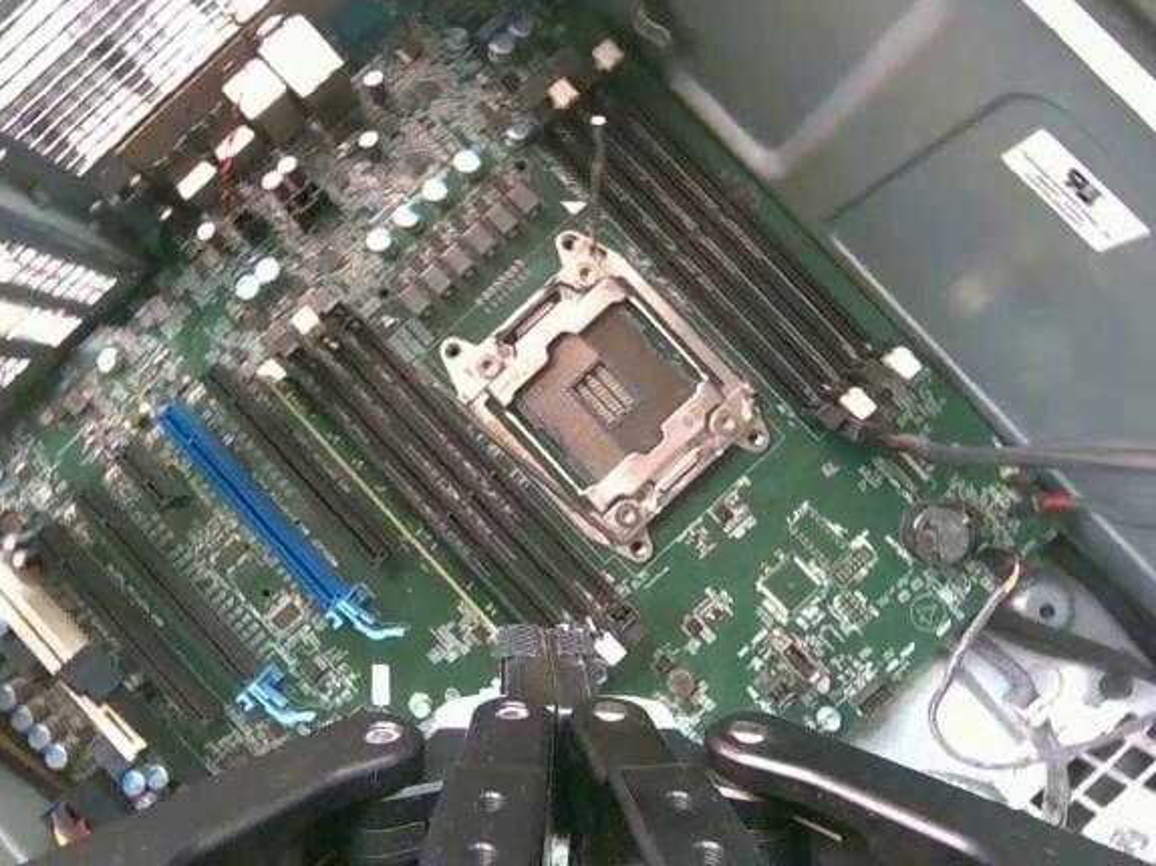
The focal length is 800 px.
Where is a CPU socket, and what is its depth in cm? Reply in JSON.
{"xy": [599, 387], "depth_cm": 27.7}
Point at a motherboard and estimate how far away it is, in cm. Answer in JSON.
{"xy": [492, 361], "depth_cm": 27.3}
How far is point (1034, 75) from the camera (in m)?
0.156
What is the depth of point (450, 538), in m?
0.275
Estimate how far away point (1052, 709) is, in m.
0.288
